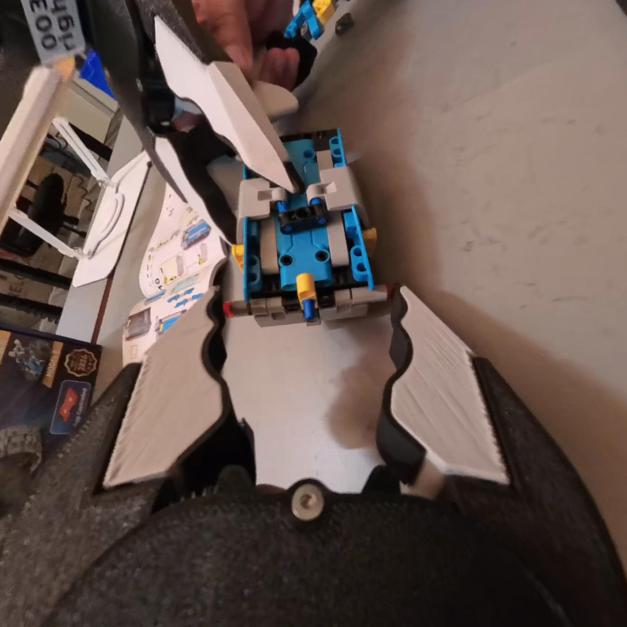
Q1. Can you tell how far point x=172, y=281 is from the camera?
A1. 289 mm.

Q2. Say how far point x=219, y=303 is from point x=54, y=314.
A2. 2010 mm.

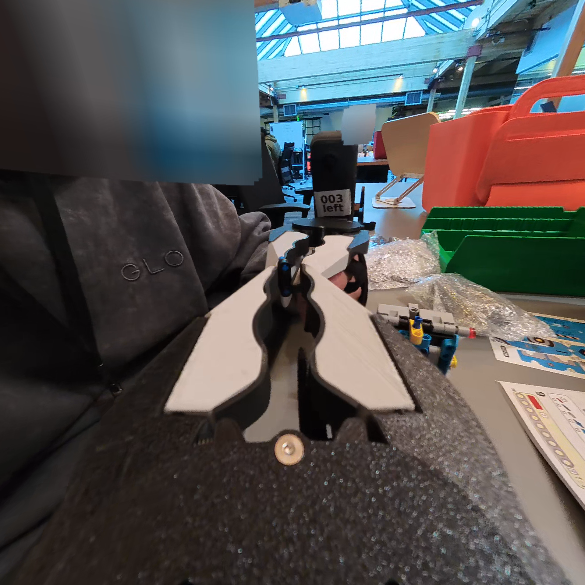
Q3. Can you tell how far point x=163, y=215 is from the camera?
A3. 311 mm.

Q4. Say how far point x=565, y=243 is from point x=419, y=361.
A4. 468 mm.

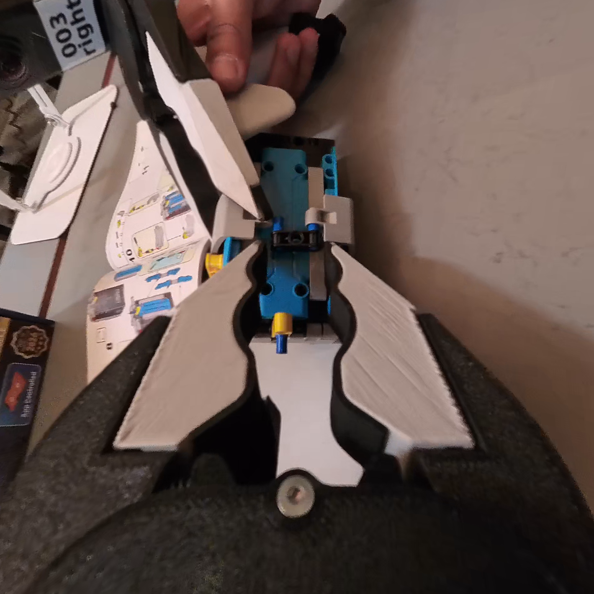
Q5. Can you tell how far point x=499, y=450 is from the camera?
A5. 63 mm.

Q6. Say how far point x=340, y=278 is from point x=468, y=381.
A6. 50 mm.

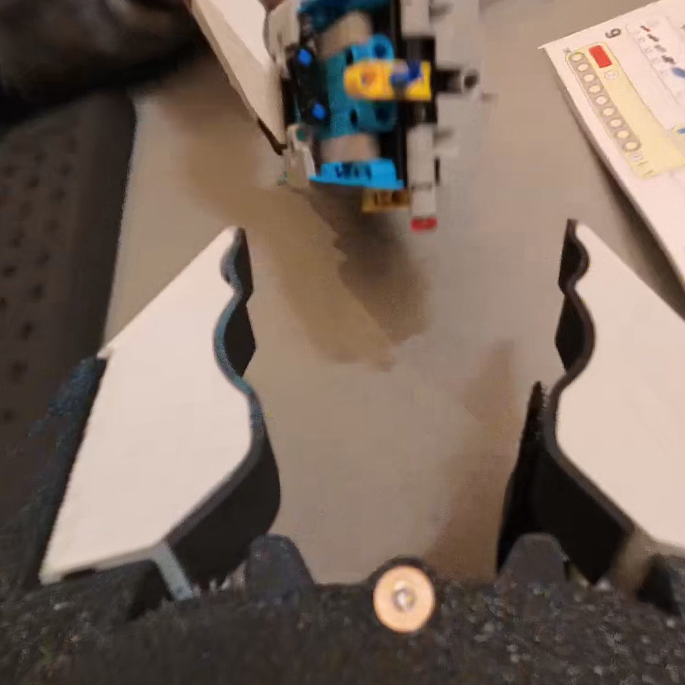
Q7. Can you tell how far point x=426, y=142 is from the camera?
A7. 130 mm.

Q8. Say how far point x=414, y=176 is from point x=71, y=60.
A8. 315 mm.

